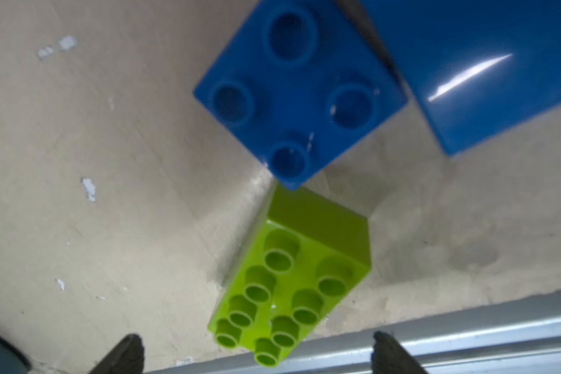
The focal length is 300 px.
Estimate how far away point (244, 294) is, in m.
0.093
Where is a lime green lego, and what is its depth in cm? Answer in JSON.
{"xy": [303, 262], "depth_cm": 8.5}
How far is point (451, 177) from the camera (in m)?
0.081
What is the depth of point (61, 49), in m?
0.089
